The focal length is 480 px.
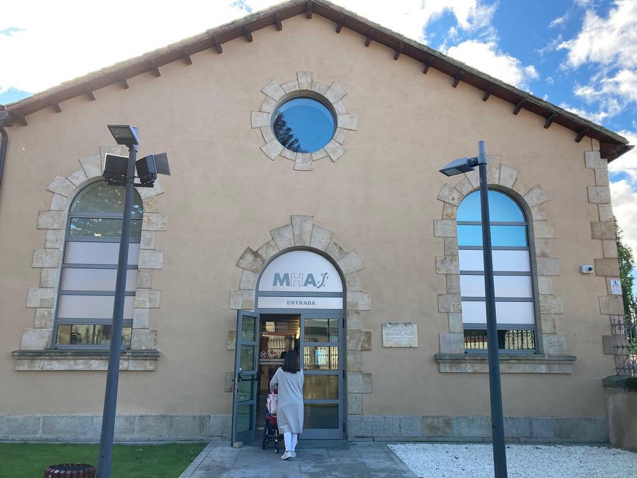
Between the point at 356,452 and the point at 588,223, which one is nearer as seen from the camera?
the point at 356,452

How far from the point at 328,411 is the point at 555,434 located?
153 inches

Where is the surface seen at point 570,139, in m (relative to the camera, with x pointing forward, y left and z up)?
(9.45, -4.91, 1.95)

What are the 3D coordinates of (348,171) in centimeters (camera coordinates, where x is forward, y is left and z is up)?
(909, -57, 127)

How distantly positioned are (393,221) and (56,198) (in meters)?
6.09

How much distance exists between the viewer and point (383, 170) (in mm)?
9156

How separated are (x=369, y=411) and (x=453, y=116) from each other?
5762mm

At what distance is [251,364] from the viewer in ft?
27.0

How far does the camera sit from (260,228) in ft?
28.8

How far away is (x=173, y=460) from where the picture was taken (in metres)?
6.84

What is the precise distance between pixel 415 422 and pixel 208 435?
3461 mm

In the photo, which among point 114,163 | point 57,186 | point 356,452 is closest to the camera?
point 114,163

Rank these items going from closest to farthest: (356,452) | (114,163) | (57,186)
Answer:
(114,163)
(356,452)
(57,186)

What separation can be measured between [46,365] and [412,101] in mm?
8100

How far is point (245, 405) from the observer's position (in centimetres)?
794

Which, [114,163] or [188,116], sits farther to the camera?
[188,116]

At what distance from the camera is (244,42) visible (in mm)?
9562

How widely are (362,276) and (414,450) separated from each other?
116 inches

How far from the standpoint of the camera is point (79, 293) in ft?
28.1

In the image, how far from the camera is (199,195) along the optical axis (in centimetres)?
885

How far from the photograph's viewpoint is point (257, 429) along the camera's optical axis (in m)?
9.12

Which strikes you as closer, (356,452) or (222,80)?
(356,452)

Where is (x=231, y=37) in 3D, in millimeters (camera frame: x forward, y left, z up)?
(9430, 1701, 3929)
